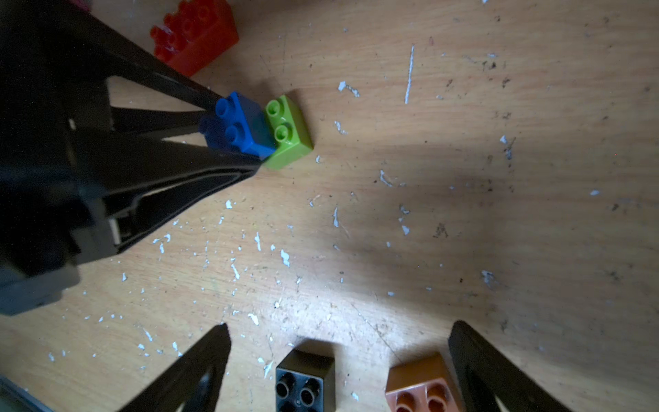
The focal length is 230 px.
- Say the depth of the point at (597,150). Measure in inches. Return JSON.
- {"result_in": 4.2}
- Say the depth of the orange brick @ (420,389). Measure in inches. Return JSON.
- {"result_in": 4.4}
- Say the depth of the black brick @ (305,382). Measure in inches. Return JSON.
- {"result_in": 5.3}
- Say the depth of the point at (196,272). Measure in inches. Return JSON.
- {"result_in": 7.4}
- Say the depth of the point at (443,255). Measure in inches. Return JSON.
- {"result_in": 5.0}
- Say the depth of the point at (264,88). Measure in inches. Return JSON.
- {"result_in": 6.7}
